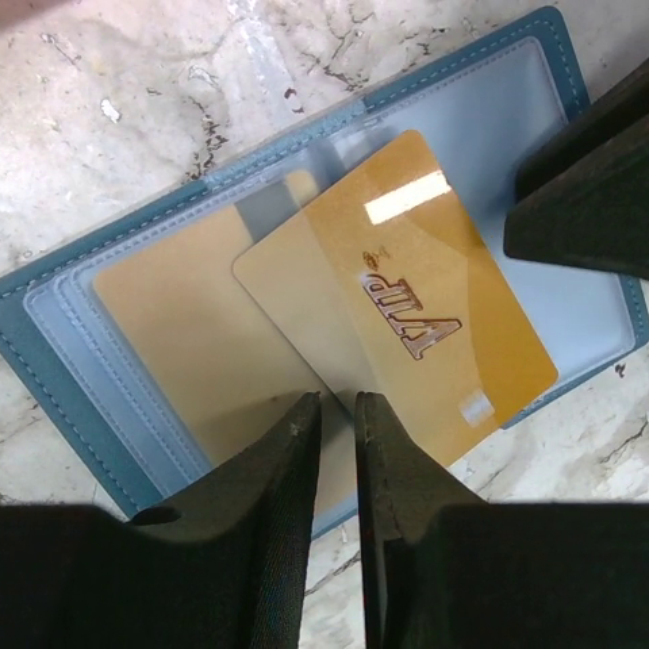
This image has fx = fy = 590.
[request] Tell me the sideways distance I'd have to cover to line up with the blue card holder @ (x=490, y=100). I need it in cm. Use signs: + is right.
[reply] 3.9
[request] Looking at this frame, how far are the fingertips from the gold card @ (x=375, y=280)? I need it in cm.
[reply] 3.3
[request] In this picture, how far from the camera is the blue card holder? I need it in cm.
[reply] 15.0
